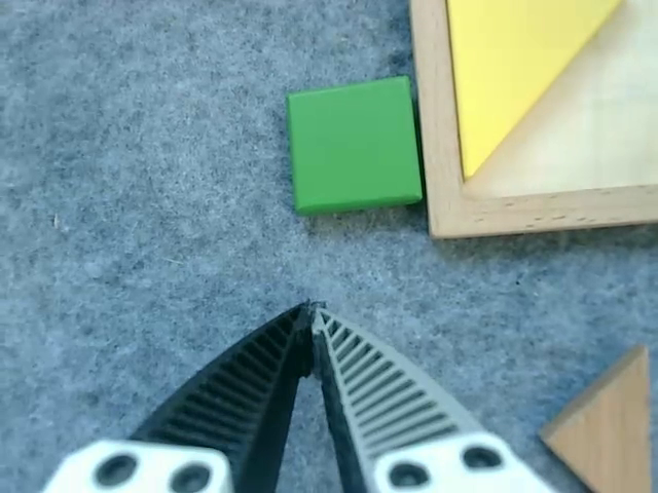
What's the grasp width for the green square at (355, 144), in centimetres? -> 3.4 centimetres
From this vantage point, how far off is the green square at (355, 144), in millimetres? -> 123 millimetres
